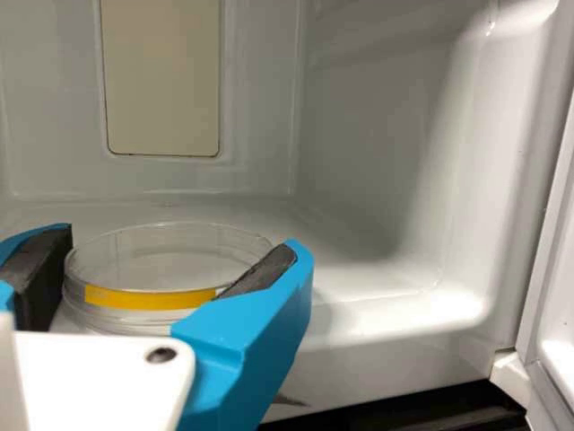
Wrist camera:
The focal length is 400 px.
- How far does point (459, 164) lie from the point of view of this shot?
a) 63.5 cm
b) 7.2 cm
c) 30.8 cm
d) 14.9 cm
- d) 14.9 cm
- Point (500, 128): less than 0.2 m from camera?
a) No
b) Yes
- b) Yes
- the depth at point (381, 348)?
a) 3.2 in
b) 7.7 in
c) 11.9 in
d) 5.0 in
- d) 5.0 in
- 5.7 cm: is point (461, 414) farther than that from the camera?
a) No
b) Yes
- b) Yes
